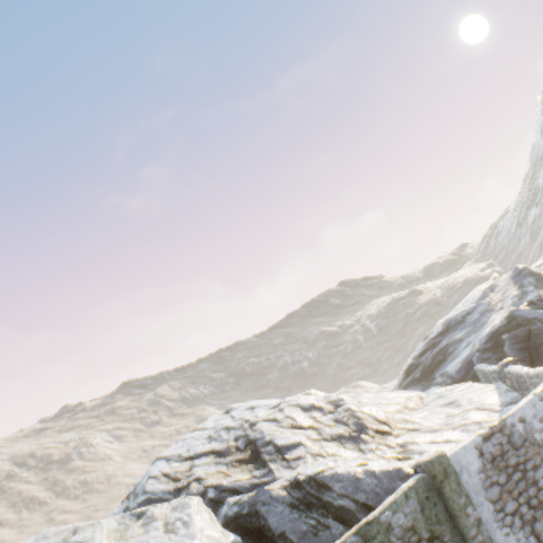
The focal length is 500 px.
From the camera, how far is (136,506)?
59.8ft

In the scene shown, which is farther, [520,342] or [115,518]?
[520,342]

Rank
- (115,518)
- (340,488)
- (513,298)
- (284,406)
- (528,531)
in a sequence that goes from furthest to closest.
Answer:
(513,298) → (284,406) → (115,518) → (340,488) → (528,531)

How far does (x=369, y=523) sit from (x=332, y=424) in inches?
397

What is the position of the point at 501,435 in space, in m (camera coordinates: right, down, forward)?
(5.87, 4.00, 13.53)

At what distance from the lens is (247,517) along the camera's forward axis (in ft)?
49.9

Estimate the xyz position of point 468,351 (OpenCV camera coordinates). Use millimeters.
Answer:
(11409, 4354, 29931)

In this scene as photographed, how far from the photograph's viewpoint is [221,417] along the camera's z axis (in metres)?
26.1

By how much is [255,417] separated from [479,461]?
12.7m

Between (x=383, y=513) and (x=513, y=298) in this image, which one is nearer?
(x=383, y=513)

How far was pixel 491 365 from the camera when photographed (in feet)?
81.1

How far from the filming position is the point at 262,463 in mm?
19276

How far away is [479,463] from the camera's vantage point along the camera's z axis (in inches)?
510

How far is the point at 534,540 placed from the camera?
12.7 metres

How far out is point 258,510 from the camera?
48.0 feet

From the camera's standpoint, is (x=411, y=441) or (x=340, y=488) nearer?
(x=340, y=488)

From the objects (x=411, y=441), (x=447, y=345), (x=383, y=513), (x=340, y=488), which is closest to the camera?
(x=383, y=513)

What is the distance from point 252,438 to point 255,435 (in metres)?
0.16

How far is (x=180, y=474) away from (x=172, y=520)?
5575 millimetres

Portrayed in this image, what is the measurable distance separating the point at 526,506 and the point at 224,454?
37.2 ft

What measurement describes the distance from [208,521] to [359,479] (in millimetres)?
4121

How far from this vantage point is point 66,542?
1475 centimetres

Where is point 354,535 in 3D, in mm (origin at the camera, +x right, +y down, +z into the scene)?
(1722, 5171, 11260)
